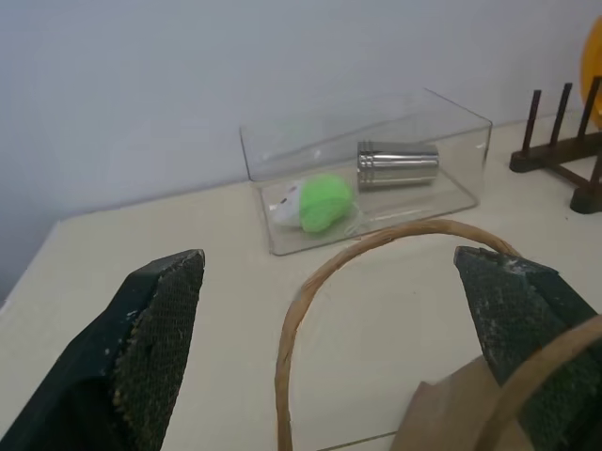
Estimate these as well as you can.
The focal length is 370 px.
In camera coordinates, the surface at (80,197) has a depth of 54.4 centimeters.
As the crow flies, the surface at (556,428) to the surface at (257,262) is 34.5 centimeters.
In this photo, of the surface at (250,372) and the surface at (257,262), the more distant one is the surface at (257,262).
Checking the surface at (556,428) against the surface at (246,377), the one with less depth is the surface at (556,428).
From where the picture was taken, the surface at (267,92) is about 49.3 centimeters away.
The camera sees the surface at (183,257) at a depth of 9.2 centimeters.
